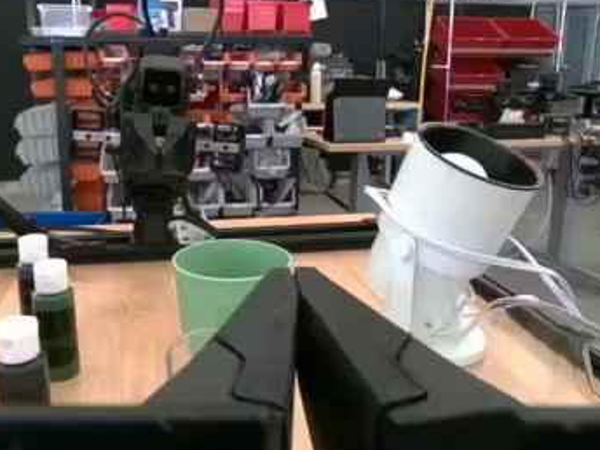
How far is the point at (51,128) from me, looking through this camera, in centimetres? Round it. roughly 211 centimetres
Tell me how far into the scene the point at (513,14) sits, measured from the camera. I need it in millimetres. roughly 3620 millimetres
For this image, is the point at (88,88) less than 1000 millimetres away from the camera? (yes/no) no
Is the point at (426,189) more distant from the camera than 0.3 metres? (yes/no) yes
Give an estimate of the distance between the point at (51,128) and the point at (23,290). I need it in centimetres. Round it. roughly 181 centimetres
